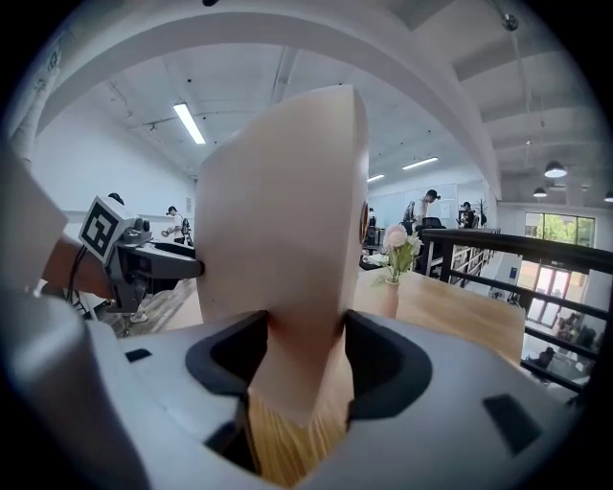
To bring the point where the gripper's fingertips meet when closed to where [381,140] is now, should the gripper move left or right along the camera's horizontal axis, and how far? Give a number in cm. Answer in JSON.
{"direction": "right", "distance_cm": 241.1}

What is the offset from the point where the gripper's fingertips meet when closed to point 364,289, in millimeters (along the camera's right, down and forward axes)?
(278, 170, 503)

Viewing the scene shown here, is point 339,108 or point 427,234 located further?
point 427,234

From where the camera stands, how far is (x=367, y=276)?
760 millimetres

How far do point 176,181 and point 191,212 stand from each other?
1305 mm

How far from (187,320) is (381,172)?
7.250m

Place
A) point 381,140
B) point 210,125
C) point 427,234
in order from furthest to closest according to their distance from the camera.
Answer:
point 381,140
point 210,125
point 427,234

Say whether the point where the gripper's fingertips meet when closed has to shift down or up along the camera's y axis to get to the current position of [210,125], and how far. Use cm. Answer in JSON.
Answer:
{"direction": "up", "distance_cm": 268.4}

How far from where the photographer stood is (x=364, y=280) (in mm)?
697

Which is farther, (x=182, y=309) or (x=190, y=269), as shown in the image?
(x=182, y=309)

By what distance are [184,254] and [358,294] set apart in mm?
604

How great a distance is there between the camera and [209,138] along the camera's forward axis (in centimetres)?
281.3

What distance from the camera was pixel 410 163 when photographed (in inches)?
168.03

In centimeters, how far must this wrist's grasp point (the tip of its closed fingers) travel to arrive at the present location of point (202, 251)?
12.7

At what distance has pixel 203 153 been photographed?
338.0cm

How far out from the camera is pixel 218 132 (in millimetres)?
2721

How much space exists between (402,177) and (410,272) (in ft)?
19.473

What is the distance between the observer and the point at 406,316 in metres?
0.385

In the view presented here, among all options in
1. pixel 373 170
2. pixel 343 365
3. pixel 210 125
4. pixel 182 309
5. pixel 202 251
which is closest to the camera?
pixel 202 251

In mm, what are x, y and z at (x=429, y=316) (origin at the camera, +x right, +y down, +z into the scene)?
(416, 253, 357)

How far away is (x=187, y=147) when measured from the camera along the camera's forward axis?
111.90 inches

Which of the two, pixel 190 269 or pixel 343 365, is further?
pixel 343 365

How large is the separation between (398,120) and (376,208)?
3991 mm

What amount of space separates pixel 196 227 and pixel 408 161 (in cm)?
646.5

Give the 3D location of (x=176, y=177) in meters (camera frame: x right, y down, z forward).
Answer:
(-4.041, -1.997, 3.409)

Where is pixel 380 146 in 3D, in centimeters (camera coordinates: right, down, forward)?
(258.2, -320.7, 405.4)

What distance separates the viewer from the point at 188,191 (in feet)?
13.734
